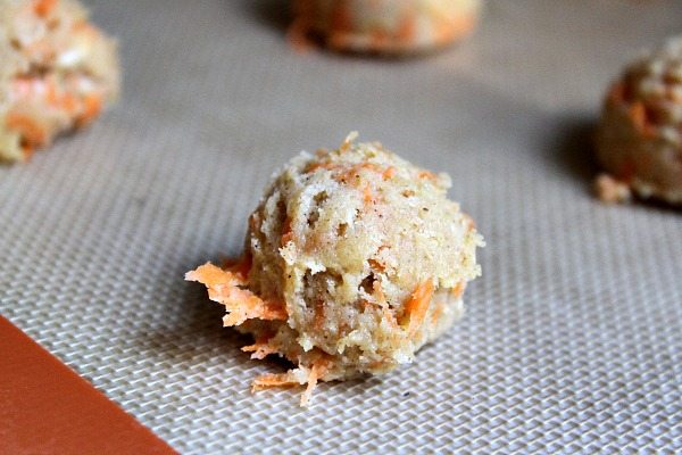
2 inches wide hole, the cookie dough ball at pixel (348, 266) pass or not yes
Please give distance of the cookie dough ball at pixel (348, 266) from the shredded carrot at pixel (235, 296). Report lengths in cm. I'd say 1.9 centimetres.
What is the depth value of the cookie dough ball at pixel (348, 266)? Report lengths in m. 0.192 metres, roughly.
